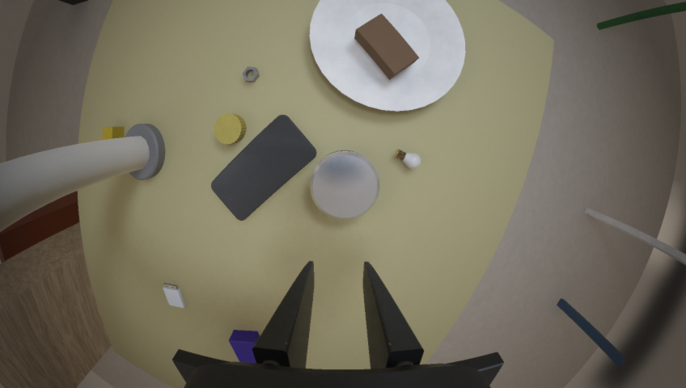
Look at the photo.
### Estimate how far from the lens the phone located at [263, 167] is. Use mm. Answer in JSON.
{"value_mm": 318}

### At what distance from the camera does the plug located at [173, 295] appear? Use mm. Answer in JSON.
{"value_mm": 370}

### Order the bulb located at [408, 158] and pixel [572, 253] by distance to the camera: which is closest? Answer in JSON.
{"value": "bulb located at [408, 158]"}

### Camera distance of the box located at [385, 46]? Use mm. Answer in JSON.
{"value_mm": 256}

### is the camera less than 610 millimeters away from the plate located at [363, 73]
Answer in JSON.
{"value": true}

### Measure the bulb located at [408, 158] to the plate located at [363, 73], straight line. Use mm. Answer in JSON.
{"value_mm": 123}

### Tell me the distance from the camera to pixel [277, 330]. Use mm. Answer in JSON.
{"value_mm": 66}

### Let me check the distance from the phone located at [263, 167] to the cap located at [230, 128]. Use mm. Answer in JSON.
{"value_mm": 68}

